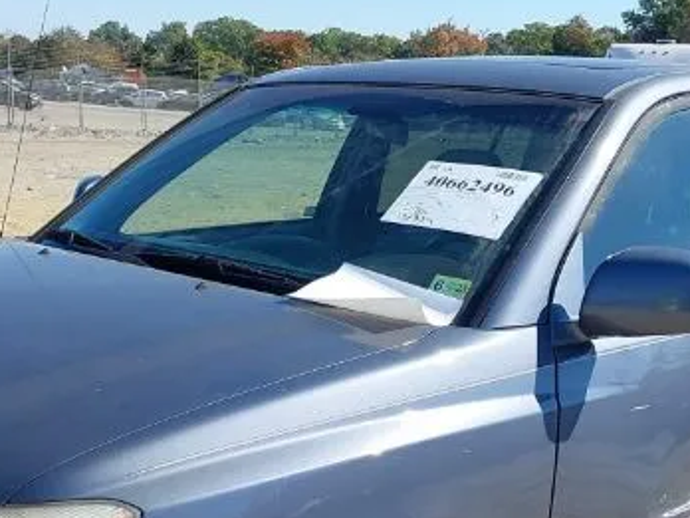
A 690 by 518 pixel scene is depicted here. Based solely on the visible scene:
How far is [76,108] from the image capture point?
41.2 m

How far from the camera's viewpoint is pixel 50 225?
407cm

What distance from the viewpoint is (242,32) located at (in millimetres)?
62395

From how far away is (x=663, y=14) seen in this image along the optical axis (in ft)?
167

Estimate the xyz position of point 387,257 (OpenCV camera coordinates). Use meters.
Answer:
(0.10, 0.00, 3.31)

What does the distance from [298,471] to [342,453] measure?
0.38 feet

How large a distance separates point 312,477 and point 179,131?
2108 mm

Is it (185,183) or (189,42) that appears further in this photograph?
(189,42)

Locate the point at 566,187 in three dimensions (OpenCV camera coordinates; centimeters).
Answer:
(53, -17, 324)

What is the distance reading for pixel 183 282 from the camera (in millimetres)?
3268

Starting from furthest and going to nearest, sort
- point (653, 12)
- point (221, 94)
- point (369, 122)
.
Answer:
point (653, 12)
point (221, 94)
point (369, 122)

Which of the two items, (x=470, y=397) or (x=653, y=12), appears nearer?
(x=470, y=397)

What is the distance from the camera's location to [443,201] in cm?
335

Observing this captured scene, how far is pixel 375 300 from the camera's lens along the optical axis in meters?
3.07

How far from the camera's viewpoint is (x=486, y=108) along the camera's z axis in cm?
364

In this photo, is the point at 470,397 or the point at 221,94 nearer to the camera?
the point at 470,397

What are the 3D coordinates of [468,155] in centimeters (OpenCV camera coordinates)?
(32, -26, 350)

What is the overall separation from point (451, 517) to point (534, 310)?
567mm

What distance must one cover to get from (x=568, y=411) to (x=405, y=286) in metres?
0.48

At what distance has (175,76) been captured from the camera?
46.6 m

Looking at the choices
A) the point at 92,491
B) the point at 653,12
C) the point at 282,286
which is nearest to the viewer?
the point at 92,491

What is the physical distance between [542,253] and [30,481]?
138 cm

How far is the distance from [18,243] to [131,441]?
5.53 feet
